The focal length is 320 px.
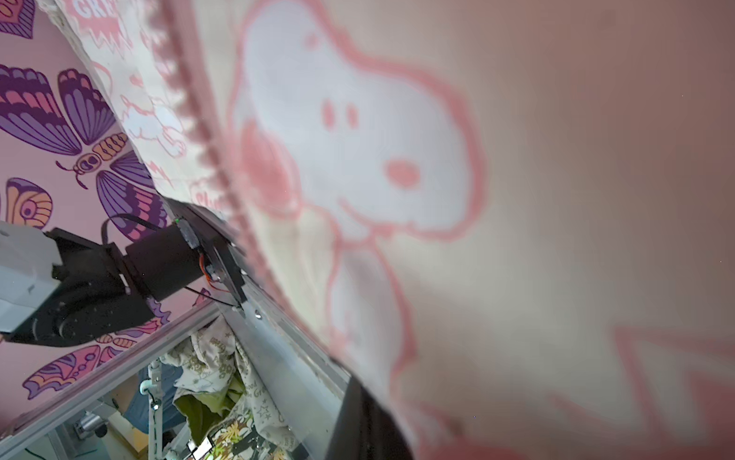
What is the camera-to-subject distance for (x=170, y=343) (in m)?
0.618

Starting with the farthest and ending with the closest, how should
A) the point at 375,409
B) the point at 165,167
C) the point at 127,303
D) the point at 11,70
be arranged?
1. the point at 11,70
2. the point at 127,303
3. the point at 165,167
4. the point at 375,409

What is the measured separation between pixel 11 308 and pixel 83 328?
4.9 cm

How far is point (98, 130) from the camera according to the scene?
1.704ft

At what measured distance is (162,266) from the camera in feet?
1.028

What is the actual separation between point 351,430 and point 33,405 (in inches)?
30.92

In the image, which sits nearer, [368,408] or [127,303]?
[368,408]

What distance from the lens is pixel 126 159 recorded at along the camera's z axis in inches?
21.73

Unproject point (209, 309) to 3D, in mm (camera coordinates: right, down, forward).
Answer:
(-320, 148, 650)

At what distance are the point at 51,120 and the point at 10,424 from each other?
1.539 ft

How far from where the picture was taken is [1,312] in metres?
0.228

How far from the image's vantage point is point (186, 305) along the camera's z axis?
2.141ft

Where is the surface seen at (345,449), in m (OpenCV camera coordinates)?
(-0.005, 0.043, 0.070)

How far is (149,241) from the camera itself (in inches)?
12.64

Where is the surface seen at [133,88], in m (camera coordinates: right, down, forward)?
(-0.135, -0.076, 0.178)

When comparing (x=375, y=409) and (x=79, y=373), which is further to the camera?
(x=79, y=373)

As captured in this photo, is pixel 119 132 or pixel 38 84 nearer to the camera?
pixel 38 84

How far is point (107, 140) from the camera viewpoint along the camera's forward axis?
529 mm

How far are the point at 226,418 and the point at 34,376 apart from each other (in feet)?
1.084

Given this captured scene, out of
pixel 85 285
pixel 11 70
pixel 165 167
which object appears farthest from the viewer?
pixel 11 70

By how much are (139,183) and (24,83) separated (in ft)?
0.631

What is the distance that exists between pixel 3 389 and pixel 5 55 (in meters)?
0.488

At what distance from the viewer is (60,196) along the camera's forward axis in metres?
0.508
